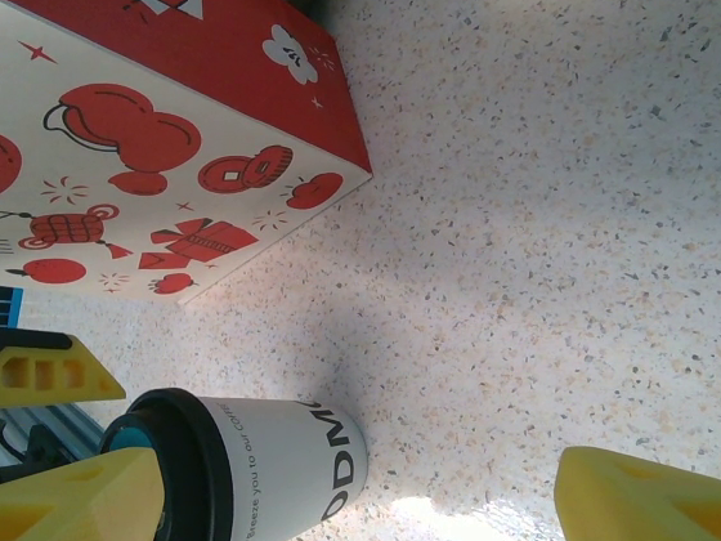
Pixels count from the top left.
I want to know how far the takeout coffee at (271,473) is from the camera. Roughly is fine. 8 inches
From this vantage point, how far off is the surface at (94,56)? Roughly is fine. 7 inches
Estimate depth: the surface at (716,84). Roughly is fine. 8 inches
